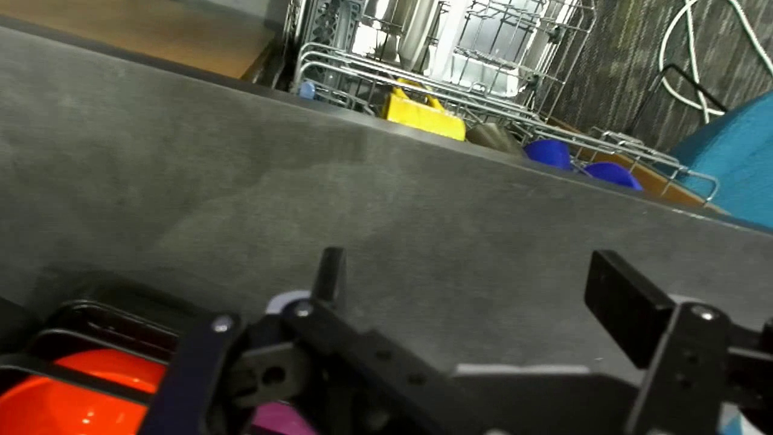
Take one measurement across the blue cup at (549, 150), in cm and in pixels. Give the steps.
Real size ≈ 6.0 cm
Edge pixels: (528, 144), (570, 157)
Size in pixels = √((570 - 528)² + (157 - 144)²) = 44 px
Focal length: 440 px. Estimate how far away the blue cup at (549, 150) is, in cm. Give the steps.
Depth = focal length · real size / size in pixels = 440 · 6.0 / 44 = 60.0 cm
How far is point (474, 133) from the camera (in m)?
0.567
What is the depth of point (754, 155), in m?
0.782
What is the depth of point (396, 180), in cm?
36.8
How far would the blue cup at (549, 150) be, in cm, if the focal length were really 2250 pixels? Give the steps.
Depth = focal length · real size / size in pixels = 2250 · 6.0 / 44 = 306.8 cm
